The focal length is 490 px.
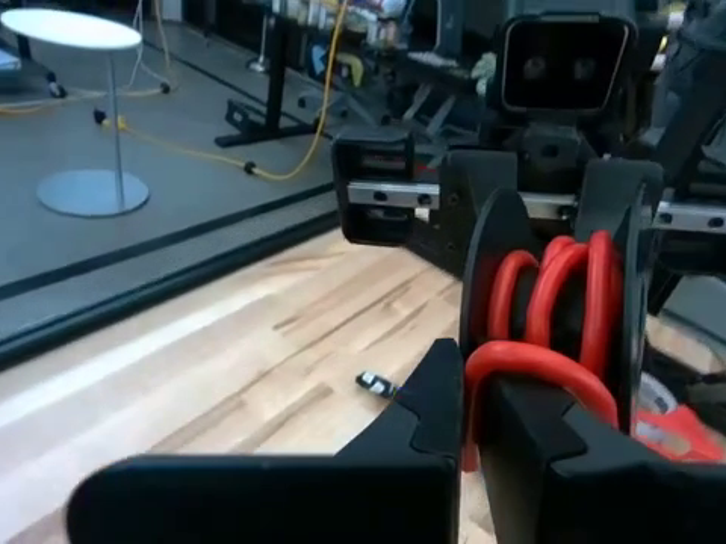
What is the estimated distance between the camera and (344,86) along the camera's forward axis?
3.529 m

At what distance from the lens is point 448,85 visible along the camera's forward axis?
1963mm

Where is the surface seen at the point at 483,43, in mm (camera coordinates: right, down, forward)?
(779, -1482, 3112)

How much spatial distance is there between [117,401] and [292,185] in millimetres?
2367

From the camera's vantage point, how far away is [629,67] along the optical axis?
0.599 ft

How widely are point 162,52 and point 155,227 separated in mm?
2648

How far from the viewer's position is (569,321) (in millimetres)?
101

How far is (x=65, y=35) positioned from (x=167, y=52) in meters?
2.645

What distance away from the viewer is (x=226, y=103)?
11.639 ft

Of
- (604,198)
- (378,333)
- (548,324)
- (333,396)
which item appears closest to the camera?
(548,324)

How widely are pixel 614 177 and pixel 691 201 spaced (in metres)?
0.046

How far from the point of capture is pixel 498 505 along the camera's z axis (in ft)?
0.255

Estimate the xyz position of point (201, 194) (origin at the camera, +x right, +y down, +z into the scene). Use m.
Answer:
(-0.768, -0.374, 2.442)

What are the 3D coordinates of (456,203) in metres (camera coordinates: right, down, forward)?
(0.039, -0.029, 0.202)

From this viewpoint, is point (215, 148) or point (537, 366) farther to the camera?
point (215, 148)

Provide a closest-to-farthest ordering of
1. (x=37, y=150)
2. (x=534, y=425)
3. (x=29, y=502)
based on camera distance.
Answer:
(x=534, y=425), (x=29, y=502), (x=37, y=150)

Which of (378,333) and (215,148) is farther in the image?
(215,148)

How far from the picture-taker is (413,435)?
63 mm

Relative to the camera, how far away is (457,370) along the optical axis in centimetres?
8.5

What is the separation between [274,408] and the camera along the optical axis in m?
0.452

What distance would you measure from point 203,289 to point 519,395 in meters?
0.534

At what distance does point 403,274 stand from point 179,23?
5.302 m

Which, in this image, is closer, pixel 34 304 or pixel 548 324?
pixel 548 324
